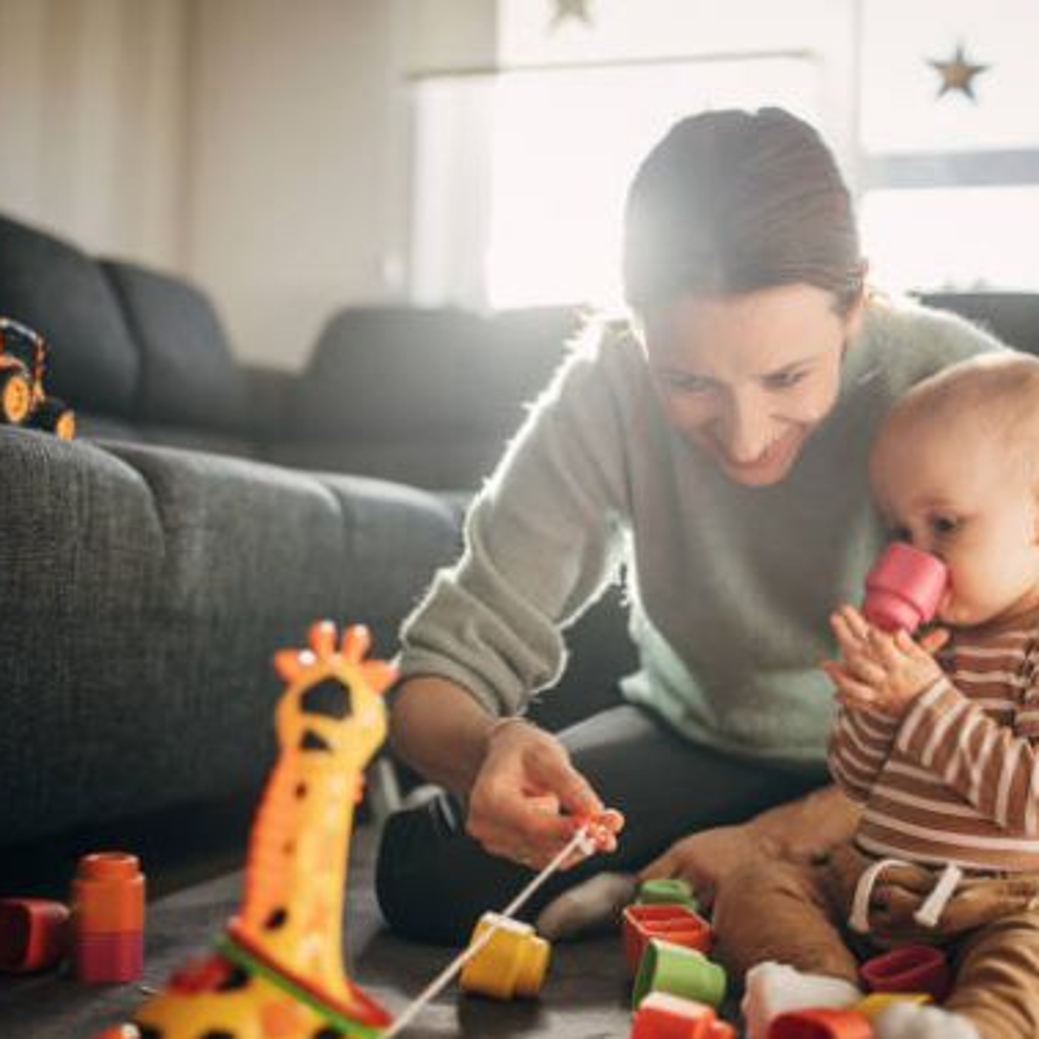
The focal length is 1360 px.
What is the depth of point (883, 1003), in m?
0.699
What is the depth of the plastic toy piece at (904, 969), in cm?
81.1
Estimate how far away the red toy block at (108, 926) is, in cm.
93.7
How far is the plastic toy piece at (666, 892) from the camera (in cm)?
100.5
